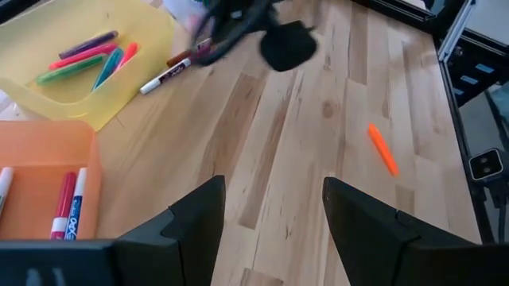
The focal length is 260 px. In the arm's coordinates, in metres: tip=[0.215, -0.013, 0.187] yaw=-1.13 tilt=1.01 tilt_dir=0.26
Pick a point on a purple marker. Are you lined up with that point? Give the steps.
Purple marker: at (106, 36)
Where the gripper would land if lowered straight down: (216, 273)
Offset right in the image ≈ -0.188 m
Offset up in the image ≈ 0.291 m
Image right, in the arm's axes = (cos(yaw), sin(yaw)) = (cos(-1.13), sin(-1.13)) = (0.427, -0.904)
Image up, in the arm's axes = (-sin(yaw), cos(yaw)) = (0.904, 0.427)
Move = offset right × image right + offset up × image up = -0.188 × (0.427, -0.904) + 0.291 × (0.904, 0.427) = (0.183, 0.294) m
New position = tip + move = (0.215, -0.013) + (0.183, 0.294) = (0.398, 0.281) m
Length of the move = √(0.183² + 0.294²) = 0.346 m
Lined up (within 0.02 m)? 0.346 ≥ 0.02, so no
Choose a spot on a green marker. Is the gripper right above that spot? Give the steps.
Green marker: at (76, 67)
Where the gripper would land if lowered straight down: (216, 273)
Offset right in the image ≈ -0.204 m
Offset up in the image ≈ 0.226 m
Image right, in the arm's axes = (cos(yaw), sin(yaw)) = (cos(-1.13), sin(-1.13)) = (0.427, -0.904)
Image up, in the arm's axes = (-sin(yaw), cos(yaw)) = (0.904, 0.427)
Move = offset right × image right + offset up × image up = -0.204 × (0.427, -0.904) + 0.226 × (0.904, 0.427) = (0.117, 0.281) m
New position = tip + move = (0.215, -0.013) + (0.117, 0.281) = (0.332, 0.268) m
Length of the move = √(0.117² + 0.281²) = 0.304 m
Lined up (within 0.02 m)? 0.304 ≥ 0.02, so no
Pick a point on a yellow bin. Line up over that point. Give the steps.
Yellow bin: at (66, 22)
Where the gripper would land if lowered straight down: (216, 273)
Offset right in the image ≈ -0.227 m
Offset up in the image ≈ 0.273 m
Image right, in the arm's axes = (cos(yaw), sin(yaw)) = (cos(-1.13), sin(-1.13)) = (0.427, -0.904)
Image up, in the arm's axes = (-sin(yaw), cos(yaw)) = (0.904, 0.427)
Move = offset right × image right + offset up × image up = -0.227 × (0.427, -0.904) + 0.273 × (0.904, 0.427) = (0.150, 0.322) m
New position = tip + move = (0.215, -0.013) + (0.150, 0.322) = (0.365, 0.309) m
Length of the move = √(0.150² + 0.322²) = 0.355 m
Lined up before moving (within 0.02 m)? 0.355 ≥ 0.02, so no
